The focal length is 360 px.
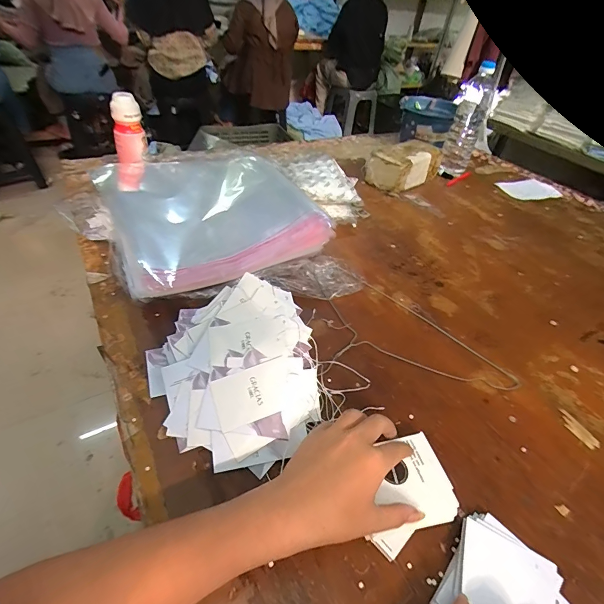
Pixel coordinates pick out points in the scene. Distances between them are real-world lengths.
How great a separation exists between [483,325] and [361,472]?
15.15 inches

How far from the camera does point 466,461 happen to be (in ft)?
1.315

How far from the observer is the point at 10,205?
170.7 cm

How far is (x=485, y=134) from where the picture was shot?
2232 millimetres

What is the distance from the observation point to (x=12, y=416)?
119.5cm

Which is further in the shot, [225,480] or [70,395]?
[70,395]

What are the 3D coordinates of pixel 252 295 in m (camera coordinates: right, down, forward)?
(-0.068, -0.008, 0.490)

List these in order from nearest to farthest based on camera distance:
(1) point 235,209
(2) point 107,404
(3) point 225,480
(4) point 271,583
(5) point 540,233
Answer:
(4) point 271,583 < (3) point 225,480 < (1) point 235,209 < (5) point 540,233 < (2) point 107,404

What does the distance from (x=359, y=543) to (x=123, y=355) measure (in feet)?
1.131

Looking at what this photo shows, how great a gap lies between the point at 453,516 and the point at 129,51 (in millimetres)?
2436

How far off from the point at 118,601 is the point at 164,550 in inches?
1.47

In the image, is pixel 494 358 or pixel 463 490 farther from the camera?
pixel 494 358

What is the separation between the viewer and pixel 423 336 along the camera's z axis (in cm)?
54.5

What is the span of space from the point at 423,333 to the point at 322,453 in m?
0.310

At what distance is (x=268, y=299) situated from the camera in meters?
0.493

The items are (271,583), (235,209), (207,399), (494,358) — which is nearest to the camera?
(271,583)

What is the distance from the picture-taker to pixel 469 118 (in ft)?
2.959

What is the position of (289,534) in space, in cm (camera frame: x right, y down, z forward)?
(-0.9, 16.7, 25.8)

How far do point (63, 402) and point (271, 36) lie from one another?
6.973 ft

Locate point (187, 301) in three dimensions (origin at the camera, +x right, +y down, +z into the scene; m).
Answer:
(-0.172, 0.000, 0.535)

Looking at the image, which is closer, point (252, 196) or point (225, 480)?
point (225, 480)

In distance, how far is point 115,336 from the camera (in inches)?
18.79

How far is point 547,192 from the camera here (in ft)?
3.153
